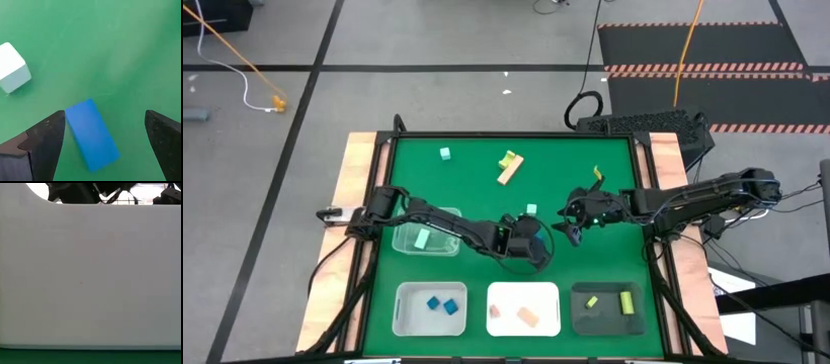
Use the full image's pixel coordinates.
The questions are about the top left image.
The axial distance from the jaws to the small blue rectangular block at (x=91, y=133) is 3cm.
The axial distance from the jaws to the pale mint cube at (x=5, y=67) is 4cm.
The sideways correction needed to align the end effector with the pale mint cube at (x=5, y=67) is 8cm to the left.
The alignment correction needed for the small blue rectangular block at (x=91, y=133) in the gripper's frame is 1cm to the left and 3cm down.
